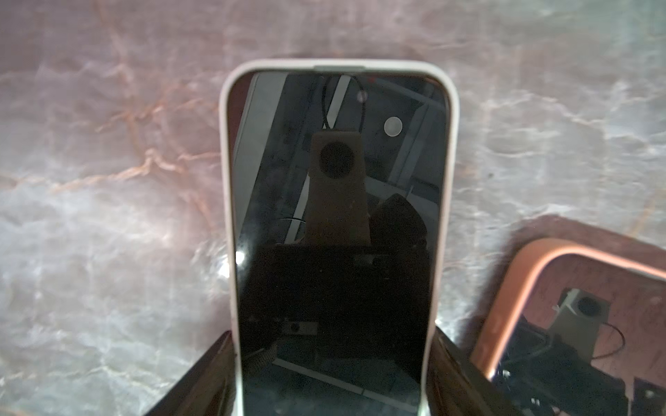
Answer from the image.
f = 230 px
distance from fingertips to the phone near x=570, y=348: 9 cm
